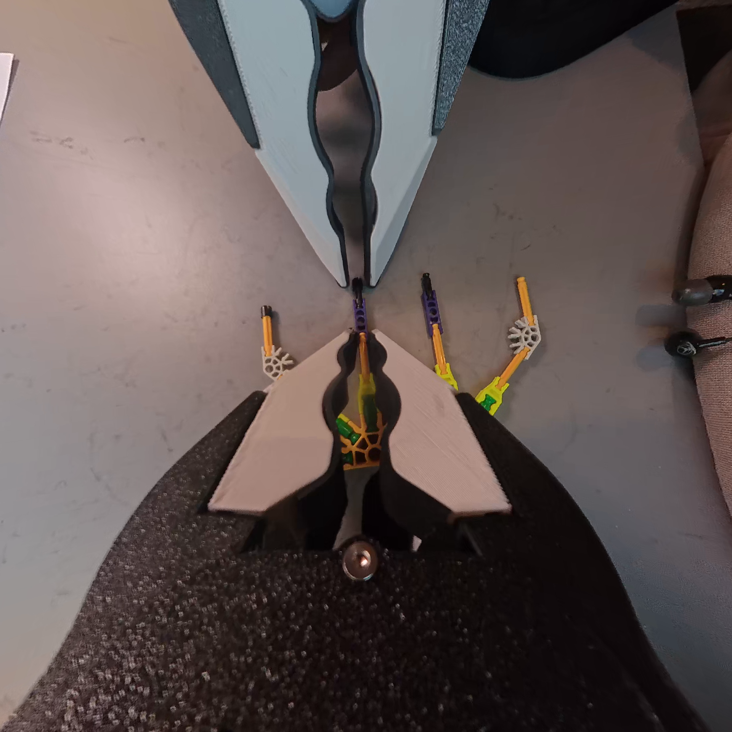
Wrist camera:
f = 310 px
The z-distance from the camera to the orange hub at pixel x=362, y=443 is 0.145 metres.
Looking at the white sheet at pixel x=4, y=87 and the purple connector at pixel x=360, y=317, the one further back is the white sheet.
The small black cap at pixel x=357, y=283 appears at a camera distance of 0.155 metres.
